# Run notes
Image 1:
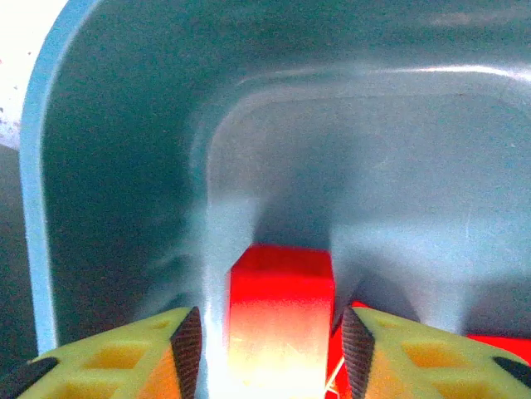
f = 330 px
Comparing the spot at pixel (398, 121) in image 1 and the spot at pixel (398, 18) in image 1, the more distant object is the spot at pixel (398, 121) in image 1.
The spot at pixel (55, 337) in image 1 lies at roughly 3.0 inches from the camera.
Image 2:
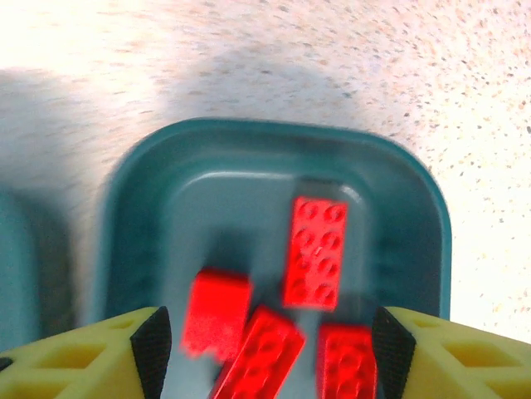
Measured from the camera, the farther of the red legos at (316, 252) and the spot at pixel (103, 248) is the red legos at (316, 252).
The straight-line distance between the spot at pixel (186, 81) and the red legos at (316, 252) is 5.4 inches.
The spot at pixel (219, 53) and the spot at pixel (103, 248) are 5.8 inches apart.
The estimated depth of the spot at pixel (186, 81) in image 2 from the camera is 8.4 inches.
